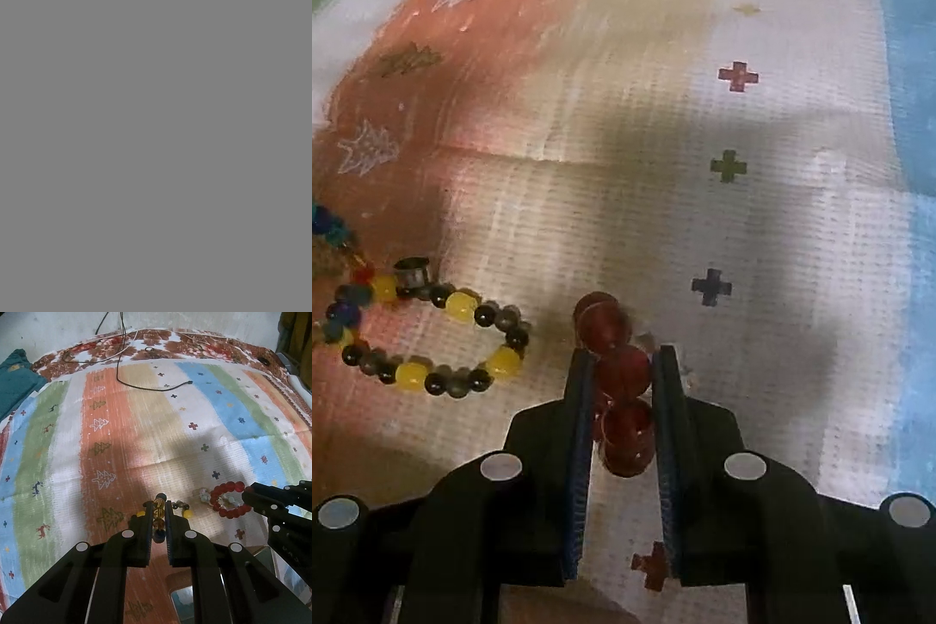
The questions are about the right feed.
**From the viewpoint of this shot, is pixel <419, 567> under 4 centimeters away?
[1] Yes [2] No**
2

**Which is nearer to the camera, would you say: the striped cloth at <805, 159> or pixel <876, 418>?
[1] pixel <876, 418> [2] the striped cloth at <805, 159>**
1

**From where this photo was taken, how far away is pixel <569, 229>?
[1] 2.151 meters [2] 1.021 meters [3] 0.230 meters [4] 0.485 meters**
3

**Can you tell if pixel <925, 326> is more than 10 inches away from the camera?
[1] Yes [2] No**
2

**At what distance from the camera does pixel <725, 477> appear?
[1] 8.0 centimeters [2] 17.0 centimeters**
1

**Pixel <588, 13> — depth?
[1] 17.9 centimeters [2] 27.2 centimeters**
2

